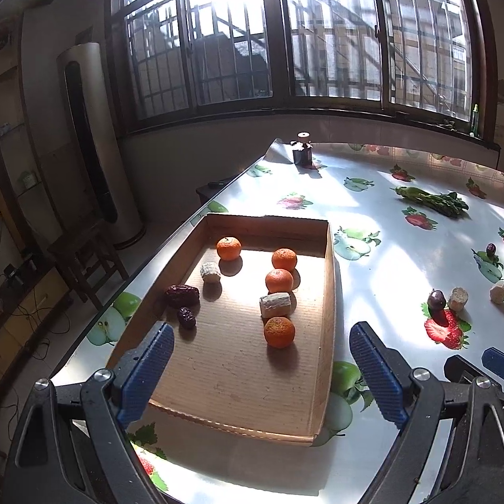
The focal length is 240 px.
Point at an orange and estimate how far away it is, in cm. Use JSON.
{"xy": [279, 331], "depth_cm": 22.5}
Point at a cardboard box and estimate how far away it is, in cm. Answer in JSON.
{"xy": [222, 379], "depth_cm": 21.2}
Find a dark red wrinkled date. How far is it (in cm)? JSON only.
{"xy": [185, 315], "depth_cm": 25.8}
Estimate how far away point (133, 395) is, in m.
0.067
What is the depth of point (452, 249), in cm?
32.9
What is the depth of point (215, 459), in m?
0.151
